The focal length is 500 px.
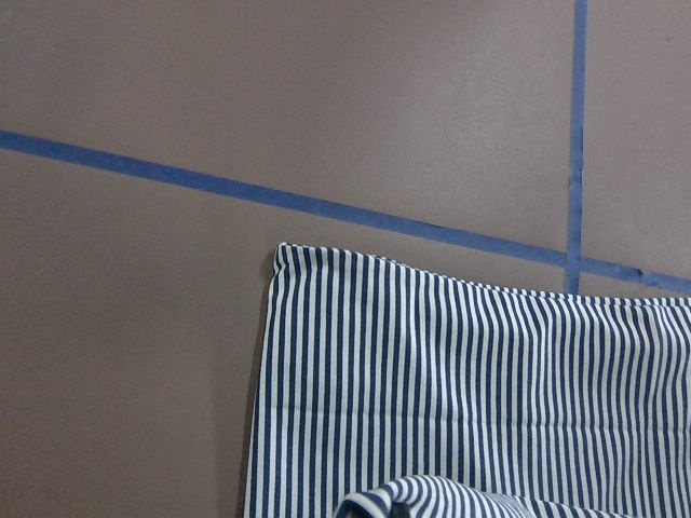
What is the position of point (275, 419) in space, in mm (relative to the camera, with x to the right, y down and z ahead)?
(-37, 82, 262)

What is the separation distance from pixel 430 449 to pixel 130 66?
27.6cm

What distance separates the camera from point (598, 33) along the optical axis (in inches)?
14.10

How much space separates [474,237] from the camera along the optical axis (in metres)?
0.309

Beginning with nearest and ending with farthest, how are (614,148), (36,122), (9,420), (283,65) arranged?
(9,420), (36,122), (283,65), (614,148)

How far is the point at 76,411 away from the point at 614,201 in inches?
13.54

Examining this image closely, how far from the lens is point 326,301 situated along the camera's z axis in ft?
0.913

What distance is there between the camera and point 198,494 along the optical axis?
251 mm

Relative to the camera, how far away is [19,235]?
0.261 metres

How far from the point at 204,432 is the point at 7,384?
0.099 m

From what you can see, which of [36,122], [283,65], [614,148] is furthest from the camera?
[614,148]

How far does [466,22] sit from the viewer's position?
0.338m

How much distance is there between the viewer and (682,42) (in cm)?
37.2

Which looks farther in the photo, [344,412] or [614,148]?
[614,148]

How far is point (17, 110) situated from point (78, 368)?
0.145 metres

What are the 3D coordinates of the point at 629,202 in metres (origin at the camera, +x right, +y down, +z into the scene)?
(0.190, -0.040, 0.336)

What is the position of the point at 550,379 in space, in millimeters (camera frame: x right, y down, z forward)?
(120, 69, 296)

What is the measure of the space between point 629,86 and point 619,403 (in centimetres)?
21.9

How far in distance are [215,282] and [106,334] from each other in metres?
0.060

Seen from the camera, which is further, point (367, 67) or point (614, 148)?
point (614, 148)

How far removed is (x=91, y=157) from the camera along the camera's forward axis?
275 mm

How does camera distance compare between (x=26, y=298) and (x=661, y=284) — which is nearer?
(x=26, y=298)

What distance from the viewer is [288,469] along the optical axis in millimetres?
258
